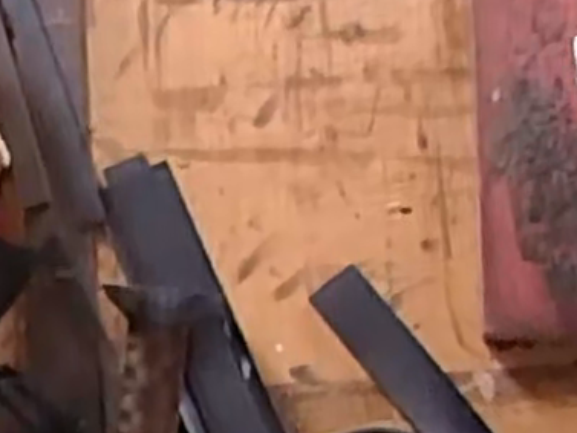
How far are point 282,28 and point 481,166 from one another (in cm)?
18.1

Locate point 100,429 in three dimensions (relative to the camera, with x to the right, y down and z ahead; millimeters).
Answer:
(-117, 133, 686)

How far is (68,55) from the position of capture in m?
0.791

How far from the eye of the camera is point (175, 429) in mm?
675

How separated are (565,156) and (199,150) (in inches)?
9.91

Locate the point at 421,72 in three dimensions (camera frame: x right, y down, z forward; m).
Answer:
(0.095, -0.103, 0.773)

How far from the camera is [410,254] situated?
0.726m

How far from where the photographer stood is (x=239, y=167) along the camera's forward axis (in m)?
0.757

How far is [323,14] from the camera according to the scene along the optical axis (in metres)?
0.791

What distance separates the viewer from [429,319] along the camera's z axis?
71.2cm

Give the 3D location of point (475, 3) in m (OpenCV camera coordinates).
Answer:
(0.129, -0.147, 0.746)

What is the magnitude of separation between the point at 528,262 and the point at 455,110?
0.435ft

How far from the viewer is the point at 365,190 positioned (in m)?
0.744

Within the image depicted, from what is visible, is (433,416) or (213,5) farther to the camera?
(213,5)

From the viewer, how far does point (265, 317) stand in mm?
723

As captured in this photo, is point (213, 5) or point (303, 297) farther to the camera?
point (213, 5)

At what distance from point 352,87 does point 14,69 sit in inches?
9.37

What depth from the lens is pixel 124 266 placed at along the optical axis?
74.3 cm

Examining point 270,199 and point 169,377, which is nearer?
point 169,377

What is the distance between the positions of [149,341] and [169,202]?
0.119m

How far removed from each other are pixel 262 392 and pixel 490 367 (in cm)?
14.9
